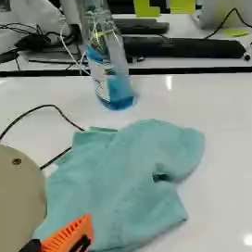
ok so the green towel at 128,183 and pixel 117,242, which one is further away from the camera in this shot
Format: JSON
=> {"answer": "green towel at 128,183"}
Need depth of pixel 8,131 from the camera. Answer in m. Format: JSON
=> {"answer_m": 0.469}
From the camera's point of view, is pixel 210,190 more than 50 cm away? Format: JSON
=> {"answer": false}
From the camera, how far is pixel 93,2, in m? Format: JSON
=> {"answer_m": 0.385}
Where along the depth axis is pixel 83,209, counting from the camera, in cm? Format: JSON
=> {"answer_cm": 26.6}
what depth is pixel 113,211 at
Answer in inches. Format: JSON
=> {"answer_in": 9.8}
